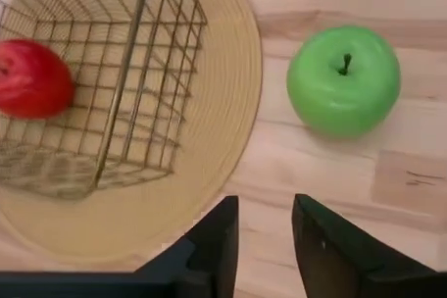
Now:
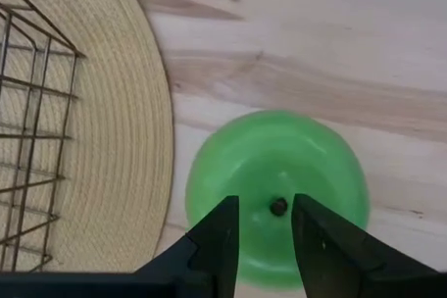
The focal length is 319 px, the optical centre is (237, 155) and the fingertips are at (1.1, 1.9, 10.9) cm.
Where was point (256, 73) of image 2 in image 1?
[315, 22]
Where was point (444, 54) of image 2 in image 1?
out of view
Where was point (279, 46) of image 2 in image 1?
[331, 4]
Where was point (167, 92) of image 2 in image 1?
[258, 37]
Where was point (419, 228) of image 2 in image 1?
[430, 107]
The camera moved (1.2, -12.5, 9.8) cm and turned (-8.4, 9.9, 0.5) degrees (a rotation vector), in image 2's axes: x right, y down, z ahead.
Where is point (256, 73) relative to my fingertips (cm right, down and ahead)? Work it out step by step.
Same point in image 1: (315, 22)
Lens distortion: small
Corrected for the turn = (315, 22) rotated by (8.4, -9.9, -0.5) degrees = (261, -33)
Disparity in y = -33 - 73 = -106 px
Pixels from centre = -33 - 155 = -188 px
Depth = (focal length · move down - pixels from centre · move ahead) / disparity = (319 · (-12.5) - (-188) · 9.8) / (-106) = (-3987.5 - (-1842.4)) / (-106) = -2145.1 / (-106) = 20.2 cm
Right of the camera = (x - centre x) · depth / focal length = (256 - 237) · 20.2 / 319 = 1.2 cm
Down from the camera = (y - centre y) · depth / focal length = (73 - 155) · 20.2 / 319 = -5.2 cm
Offset = (right, down, depth) - fingertips = (1.2, -5.2, 20.2) - (1.1, 1.9, 10.9) = (0.1, -7.1, 9.3) cm
Between the fingers? no
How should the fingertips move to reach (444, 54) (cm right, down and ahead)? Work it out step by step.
Same point in image 1: out of view, so can't triangulate
Depth by eye ≈ 18.3 cm
Right of the camera ≈ 12.1 cm
Down from the camera ≈ -5.9 cm
Offset = (right, down, depth) - fingertips = (12.1, -5.9, 18.3) - (1.1, 1.9, 10.9) = (11.0, -7.8, 7.4) cm
Between the fingers? no
